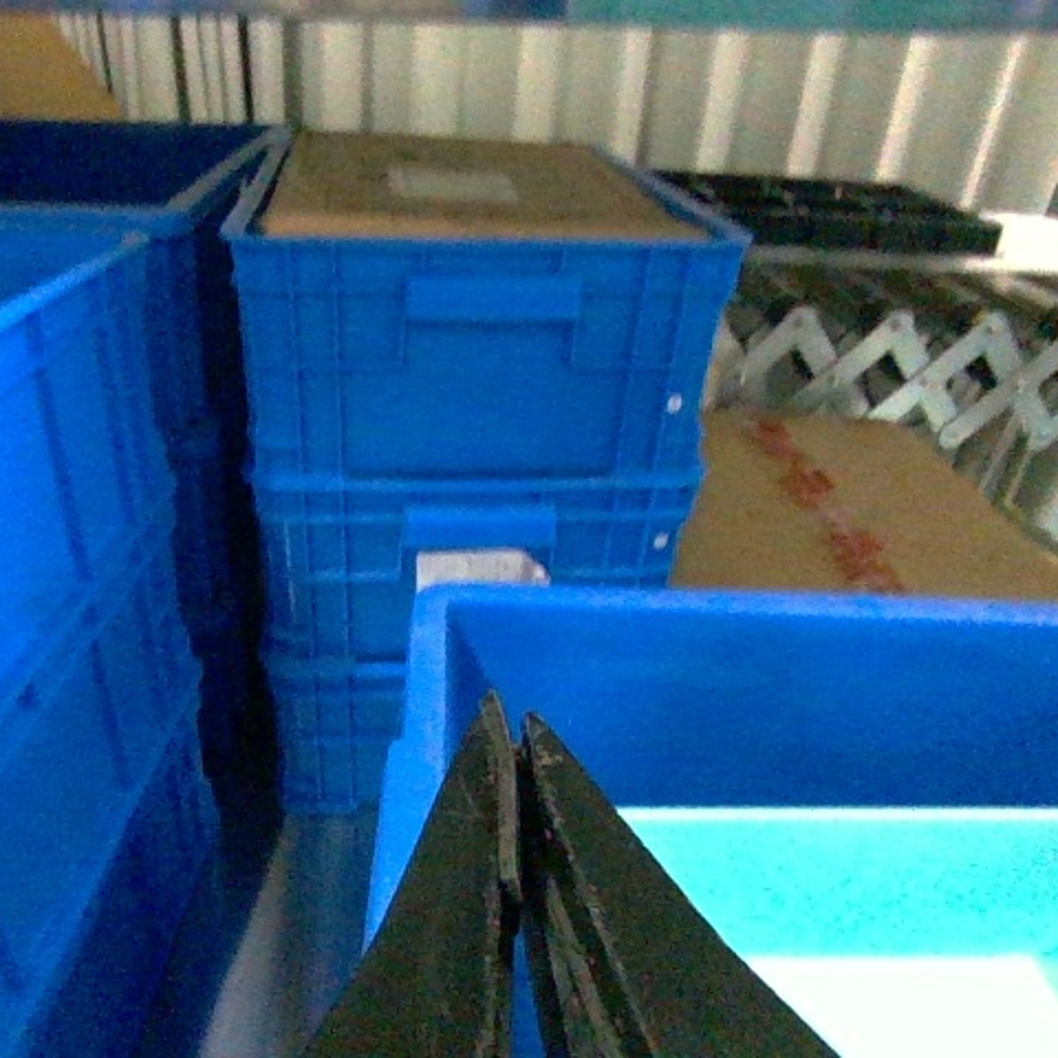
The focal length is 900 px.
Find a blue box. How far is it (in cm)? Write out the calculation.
Position in the image: (402, 358)
Edges: (244, 318), (715, 327)
Size in the image = sqrt((715 - 244)^2 + (327 - 318)^2) = 471 px
Real size: about 29.4 cm
Distance = focal length * real size / size in the image = 900 * 29.4 / 471 = 56.2 cm
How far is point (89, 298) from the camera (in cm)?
43.7
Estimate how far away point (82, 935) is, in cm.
47.6
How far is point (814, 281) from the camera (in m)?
1.085
